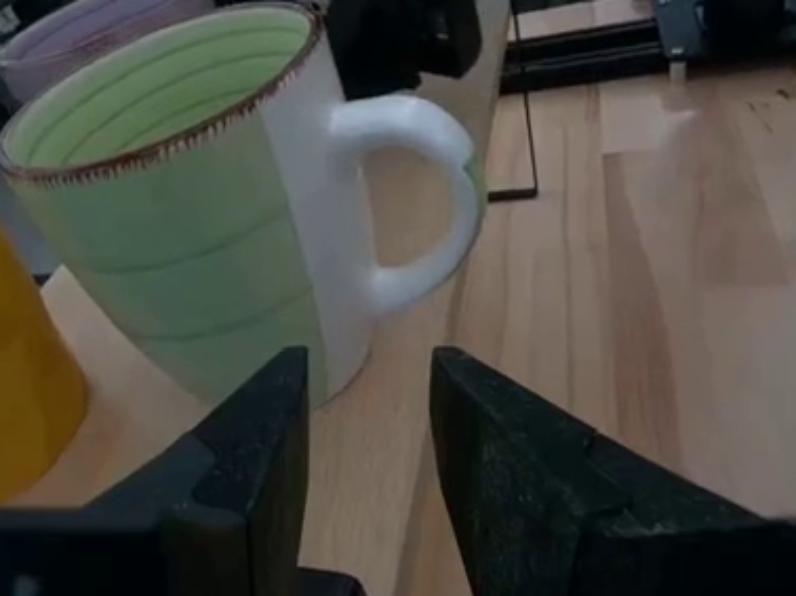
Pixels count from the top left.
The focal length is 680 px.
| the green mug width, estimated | 0.110 meters |
